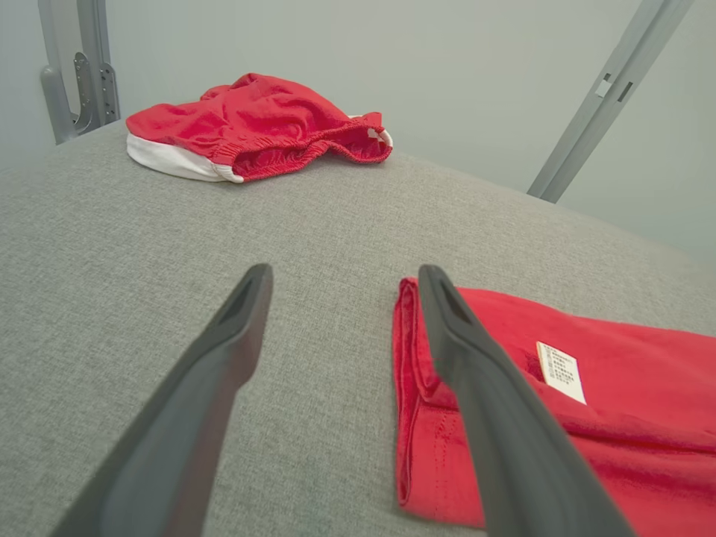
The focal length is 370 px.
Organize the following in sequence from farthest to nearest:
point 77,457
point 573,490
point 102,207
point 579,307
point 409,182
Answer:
1. point 409,182
2. point 579,307
3. point 102,207
4. point 77,457
5. point 573,490

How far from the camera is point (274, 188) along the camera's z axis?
0.966ft

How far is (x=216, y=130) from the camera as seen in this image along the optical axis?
0.313 meters

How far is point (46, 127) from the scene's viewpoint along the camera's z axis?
638 millimetres

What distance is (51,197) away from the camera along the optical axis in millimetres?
229

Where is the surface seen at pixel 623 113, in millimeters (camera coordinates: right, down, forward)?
(449, -263, 626)

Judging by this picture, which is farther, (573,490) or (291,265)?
(291,265)

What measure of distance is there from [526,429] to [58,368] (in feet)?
0.623

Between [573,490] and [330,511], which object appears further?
[330,511]

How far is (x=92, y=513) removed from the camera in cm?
5.0

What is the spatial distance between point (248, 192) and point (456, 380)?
239 millimetres

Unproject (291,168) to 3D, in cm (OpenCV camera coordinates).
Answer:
(-5.7, -8.7, 31.5)

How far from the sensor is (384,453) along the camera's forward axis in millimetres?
171

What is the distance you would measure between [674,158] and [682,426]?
636 mm

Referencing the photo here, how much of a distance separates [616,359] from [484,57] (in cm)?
55.2

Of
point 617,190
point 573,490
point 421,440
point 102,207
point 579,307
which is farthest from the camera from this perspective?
point 617,190

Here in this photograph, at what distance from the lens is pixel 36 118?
0.613m

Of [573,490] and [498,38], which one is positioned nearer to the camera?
[573,490]

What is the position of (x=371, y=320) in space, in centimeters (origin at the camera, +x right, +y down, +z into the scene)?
(0.8, 3.1, 22.1)

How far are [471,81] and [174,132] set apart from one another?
1.751 feet

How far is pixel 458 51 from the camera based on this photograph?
1.998 ft

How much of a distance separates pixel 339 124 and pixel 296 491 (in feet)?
1.072

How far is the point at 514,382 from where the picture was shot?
0.074 metres
